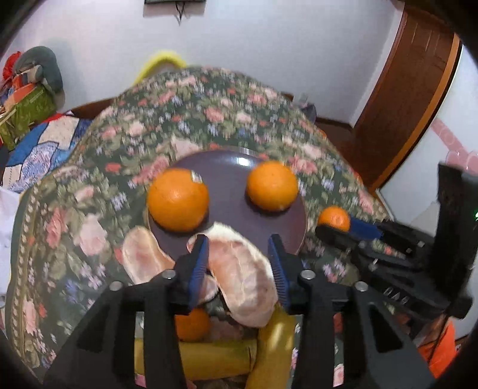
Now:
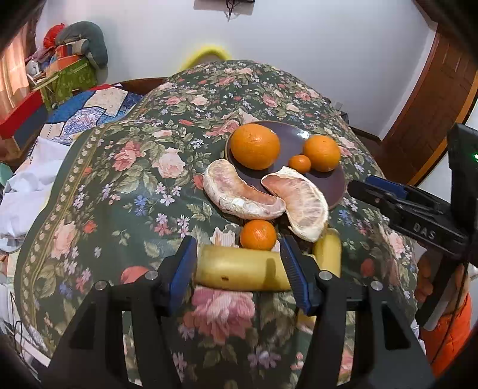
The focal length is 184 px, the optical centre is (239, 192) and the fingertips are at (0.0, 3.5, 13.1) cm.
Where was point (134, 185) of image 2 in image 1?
[63, 270]
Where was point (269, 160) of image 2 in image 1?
[197, 218]
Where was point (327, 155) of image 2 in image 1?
[278, 192]
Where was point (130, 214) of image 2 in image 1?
[66, 304]
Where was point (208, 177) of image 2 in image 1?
[124, 256]
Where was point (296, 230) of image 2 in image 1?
[237, 317]
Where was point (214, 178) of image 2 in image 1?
[131, 258]
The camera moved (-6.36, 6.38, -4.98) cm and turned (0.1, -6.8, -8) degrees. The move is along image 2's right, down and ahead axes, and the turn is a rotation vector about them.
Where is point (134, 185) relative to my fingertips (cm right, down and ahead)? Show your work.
Same point in image 1: (63, 270)
Lens distortion: too large to triangulate
Depth by eye ~ 18.2 cm
Right of the camera ~ -11.7 cm
Down from the camera ~ -0.8 cm
Offset = (right, down, depth) - fingertips = (-11.7, -0.8, 18.2) - (0.0, 3.5, 13.1) = (-11.7, -4.3, 5.1) cm
Would the fingertips close on that exact spot? no
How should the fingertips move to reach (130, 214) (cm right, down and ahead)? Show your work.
Same point in image 1: (66, 304)
Lens distortion: too large to triangulate
Depth by eye ~ 16.3 cm
Right of the camera ~ -11.1 cm
Down from the camera ~ 2.2 cm
Offset = (right, down, depth) - fingertips = (-11.1, 2.2, 16.3) - (0.0, 3.5, 13.1) = (-11.1, -1.3, 3.2) cm
Would the fingertips close on that exact spot? no
